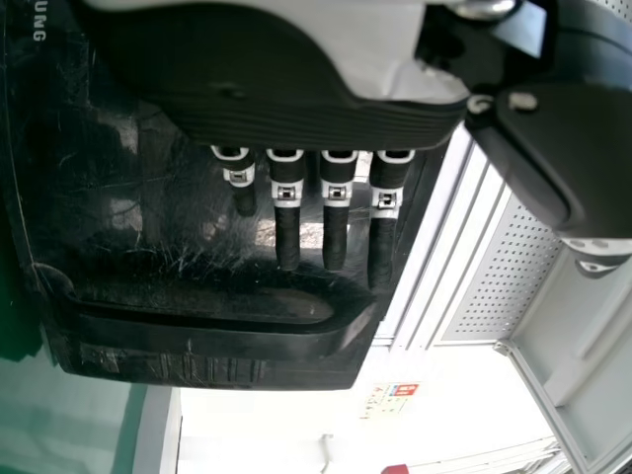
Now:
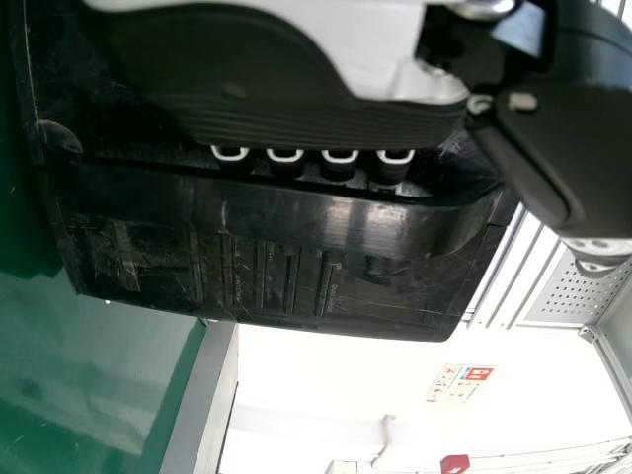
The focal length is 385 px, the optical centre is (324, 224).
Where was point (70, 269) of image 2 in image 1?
[60, 357]
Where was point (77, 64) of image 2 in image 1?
[65, 229]
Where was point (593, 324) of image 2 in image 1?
[506, 339]
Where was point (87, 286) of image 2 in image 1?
[74, 369]
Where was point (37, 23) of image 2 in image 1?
[28, 196]
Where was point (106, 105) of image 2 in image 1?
[91, 257]
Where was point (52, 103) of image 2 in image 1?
[46, 252]
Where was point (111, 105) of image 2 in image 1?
[95, 257]
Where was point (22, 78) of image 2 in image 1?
[18, 232]
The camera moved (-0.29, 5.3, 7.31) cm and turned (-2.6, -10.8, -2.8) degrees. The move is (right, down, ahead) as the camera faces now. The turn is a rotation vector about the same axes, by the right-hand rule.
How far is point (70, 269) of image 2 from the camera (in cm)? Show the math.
Same point in image 1: (60, 357)
Lens distortion: too large to triangulate
Depth by eye: about 19.0 cm
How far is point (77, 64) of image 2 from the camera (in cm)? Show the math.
Same point in image 1: (65, 229)
Lens distortion: too large to triangulate
Depth by eye: about 12.7 cm
